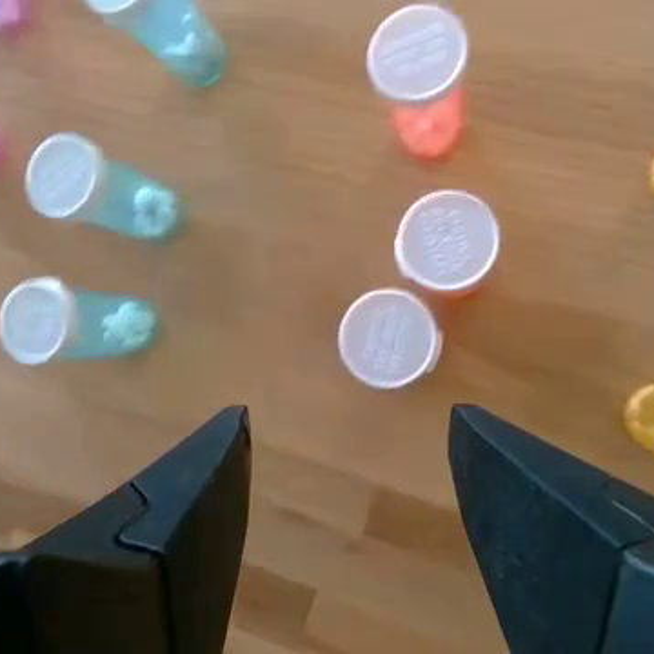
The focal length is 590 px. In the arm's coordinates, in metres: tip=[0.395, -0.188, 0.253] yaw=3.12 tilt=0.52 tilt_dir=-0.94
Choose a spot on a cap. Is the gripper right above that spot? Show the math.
Cap: at (387, 335)
Going straight down, the gripper lands at: (433, 391)
Error right in the image ≈ -0.004 m
Error up in the image ≈ 0.019 m
Image right, in the arm's axes = (cos(yaw), sin(yaw)) = (cos(3.12), sin(3.12)) = (-1.000, 0.022)
Image up, in the arm's axes = (-sin(yaw), cos(yaw)) = (-0.022, -1.000)
Move = error right · image right + error up · image up = -0.004 · (-1.000, 0.022) + 0.019 · (-0.022, -1.000) = (0.004, -0.019) m
New position = tip + move = (0.395, -0.188) + (0.004, -0.019) = (0.399, -0.207) m
Distance to move = √(0.004² + (-0.019)²) = 0.019 m
Lined up (within 0.02 m)? 0.019 < 0.02, so yes
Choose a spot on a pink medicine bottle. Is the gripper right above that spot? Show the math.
Pink medicine bottle: at (420, 44)
Going straight down, the gripper lands at: (433, 391)
Error right in the image ≈ 0.005 m (measured parallel to the ground, though from here the point appears left of the landing spot)
Error up in the image ≈ 0.095 m
Image right, in the arm's axes = (cos(yaw), sin(yaw)) = (cos(3.12), sin(3.12)) = (-1.000, 0.022)
Image up, in the arm's axes = (-sin(yaw), cos(yaw)) = (-0.022, -1.000)
Move = error right · image right + error up · image up = 0.005 · (-1.000, 0.022) + 0.095 · (-0.022, -1.000) = (-0.007, -0.095) m
New position = tip + move = (0.395, -0.188) + (-0.007, -0.095) = (0.388, -0.283) m
Distance to move = √((-0.007)² + (-0.095)²) = 0.095 m
Lined up (within 0.02 m)? 0.095 ≥ 0.02, so no
